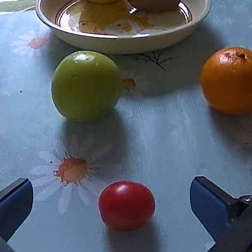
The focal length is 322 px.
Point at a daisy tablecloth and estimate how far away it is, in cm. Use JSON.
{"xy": [160, 139], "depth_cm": 24.2}
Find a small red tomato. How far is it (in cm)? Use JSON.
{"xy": [126, 204], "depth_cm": 17.9}
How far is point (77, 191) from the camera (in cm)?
21.1
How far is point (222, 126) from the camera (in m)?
0.247
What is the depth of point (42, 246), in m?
0.182
